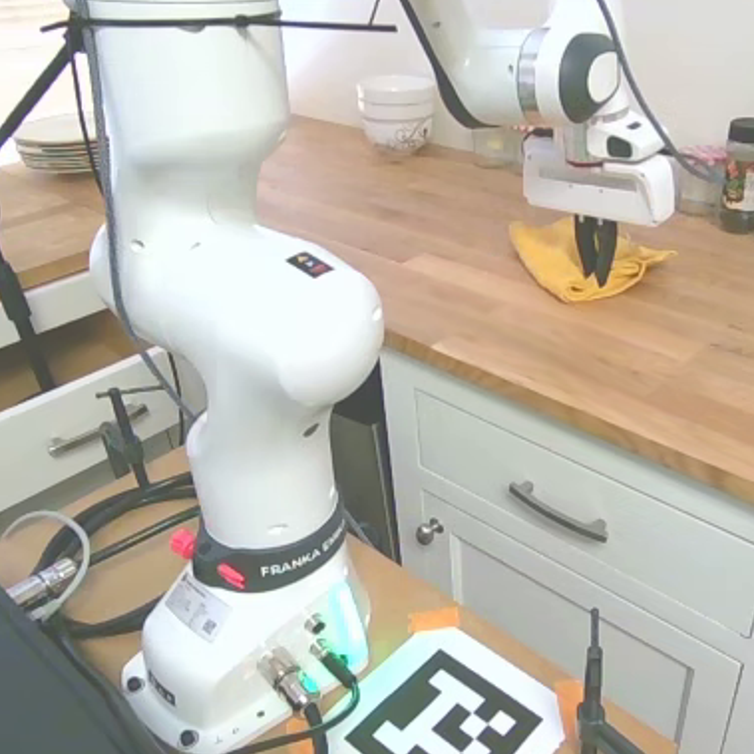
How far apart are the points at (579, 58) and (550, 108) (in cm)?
5.3
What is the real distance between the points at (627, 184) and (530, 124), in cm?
14.3
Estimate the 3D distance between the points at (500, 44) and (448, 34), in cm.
5.6
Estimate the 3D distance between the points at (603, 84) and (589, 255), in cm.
24.0
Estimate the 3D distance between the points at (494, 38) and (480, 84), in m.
0.047
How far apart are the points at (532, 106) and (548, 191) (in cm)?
19.3
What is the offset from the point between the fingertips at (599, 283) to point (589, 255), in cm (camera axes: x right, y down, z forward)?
-1.6, -3.1, -2.6
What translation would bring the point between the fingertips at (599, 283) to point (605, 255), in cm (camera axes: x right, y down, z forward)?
0.2, -3.0, -3.4
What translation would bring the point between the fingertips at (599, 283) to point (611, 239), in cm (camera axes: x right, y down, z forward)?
0.9, -4.9, -4.0
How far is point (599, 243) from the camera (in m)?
0.952
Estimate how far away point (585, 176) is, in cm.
91.2
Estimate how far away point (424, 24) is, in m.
0.731
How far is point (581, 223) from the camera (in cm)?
95.6
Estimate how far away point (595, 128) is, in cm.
85.1
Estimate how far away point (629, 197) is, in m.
0.882
